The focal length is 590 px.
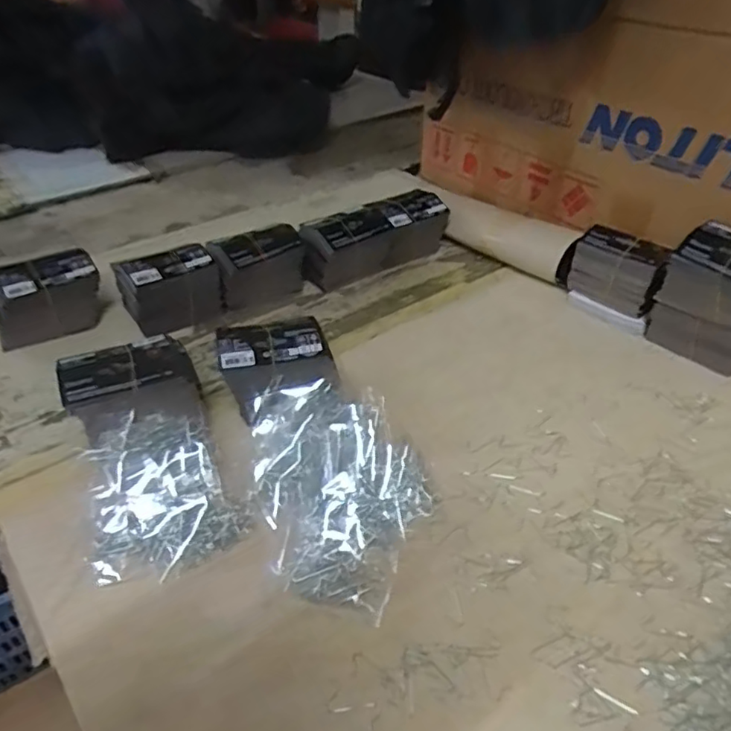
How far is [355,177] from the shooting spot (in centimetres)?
112.6

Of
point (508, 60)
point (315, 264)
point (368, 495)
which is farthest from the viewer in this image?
point (508, 60)

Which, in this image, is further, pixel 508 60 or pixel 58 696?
pixel 58 696

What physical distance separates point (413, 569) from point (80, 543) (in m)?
0.26

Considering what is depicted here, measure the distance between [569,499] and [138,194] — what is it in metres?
0.86

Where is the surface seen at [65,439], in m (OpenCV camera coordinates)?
(-0.280, 0.069, 0.555)

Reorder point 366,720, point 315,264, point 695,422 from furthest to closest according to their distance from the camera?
1. point 315,264
2. point 695,422
3. point 366,720

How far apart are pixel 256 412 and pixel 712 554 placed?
0.39 meters

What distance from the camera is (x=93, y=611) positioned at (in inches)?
16.55

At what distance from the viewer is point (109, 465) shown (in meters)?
0.51

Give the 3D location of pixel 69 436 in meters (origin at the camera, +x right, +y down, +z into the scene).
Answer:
(-0.276, 0.066, 0.554)

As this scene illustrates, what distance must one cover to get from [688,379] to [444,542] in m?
0.35

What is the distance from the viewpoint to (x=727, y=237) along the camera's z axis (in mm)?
595

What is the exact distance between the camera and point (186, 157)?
1.10m

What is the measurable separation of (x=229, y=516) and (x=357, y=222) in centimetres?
43.4

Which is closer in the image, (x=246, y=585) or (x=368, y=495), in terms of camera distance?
(x=246, y=585)

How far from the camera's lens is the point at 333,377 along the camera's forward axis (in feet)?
1.79

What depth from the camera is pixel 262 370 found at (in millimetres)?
545

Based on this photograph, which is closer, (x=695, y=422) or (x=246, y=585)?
(x=246, y=585)

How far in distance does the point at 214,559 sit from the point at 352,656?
0.13 m

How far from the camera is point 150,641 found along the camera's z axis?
406 mm

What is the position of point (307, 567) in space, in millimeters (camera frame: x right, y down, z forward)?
(-43, 151, 444)

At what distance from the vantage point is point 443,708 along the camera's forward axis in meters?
0.38
